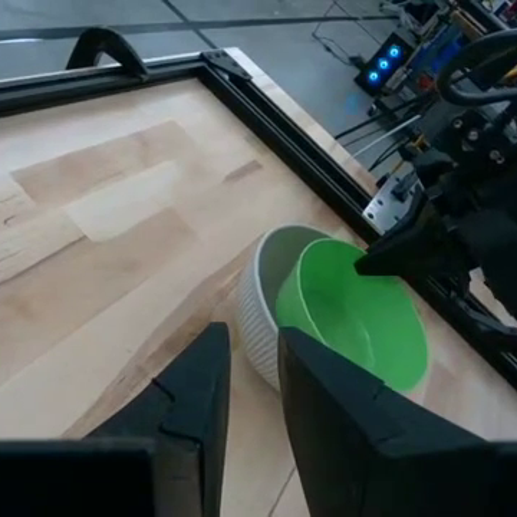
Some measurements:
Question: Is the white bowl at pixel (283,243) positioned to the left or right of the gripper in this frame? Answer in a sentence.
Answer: To line up with the white bowl at pixel (283,243), the gripper must shift right.

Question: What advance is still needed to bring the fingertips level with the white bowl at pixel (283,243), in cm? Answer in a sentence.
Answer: Looking down the gripper's axis, the fingertips are behind the white bowl at pixel (283,243) by 26 cm.

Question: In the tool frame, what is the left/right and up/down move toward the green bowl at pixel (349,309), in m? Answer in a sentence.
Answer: To line the gripper up with the green bowl at pixel (349,309) in its own frame, it should move 0.10 m to the right and 0.11 m down.

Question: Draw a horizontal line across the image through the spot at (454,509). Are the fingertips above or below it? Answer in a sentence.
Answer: In the image, the fingertips are above the spot at (454,509).

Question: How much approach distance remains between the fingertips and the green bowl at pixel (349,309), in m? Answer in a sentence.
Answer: Ignoring sideways offset, the green bowl at pixel (349,309) is ahead of the fingertips along the approach axis by 0.26 m.

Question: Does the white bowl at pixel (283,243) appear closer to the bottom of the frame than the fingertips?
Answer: No.

